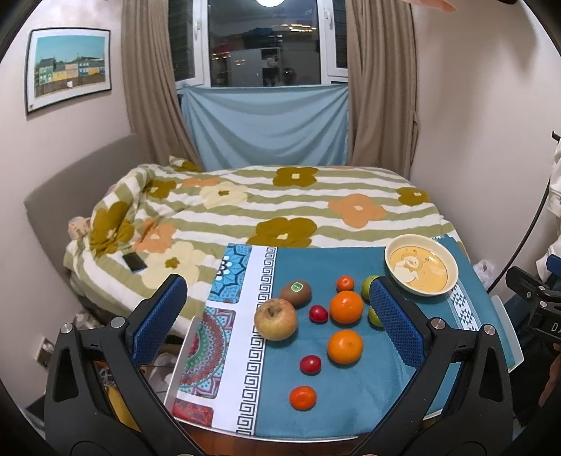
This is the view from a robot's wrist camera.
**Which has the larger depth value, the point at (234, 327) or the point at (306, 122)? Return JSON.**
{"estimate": "point at (306, 122)"}

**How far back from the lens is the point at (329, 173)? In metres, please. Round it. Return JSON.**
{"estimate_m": 1.3}

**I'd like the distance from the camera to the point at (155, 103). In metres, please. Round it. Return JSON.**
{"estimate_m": 1.3}

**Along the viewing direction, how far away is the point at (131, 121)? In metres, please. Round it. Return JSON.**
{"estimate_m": 1.3}

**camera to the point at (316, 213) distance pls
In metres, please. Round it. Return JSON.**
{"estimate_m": 1.0}

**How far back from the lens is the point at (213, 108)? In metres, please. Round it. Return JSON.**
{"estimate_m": 1.5}

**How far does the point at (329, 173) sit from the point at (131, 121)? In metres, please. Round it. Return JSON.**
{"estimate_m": 1.6}

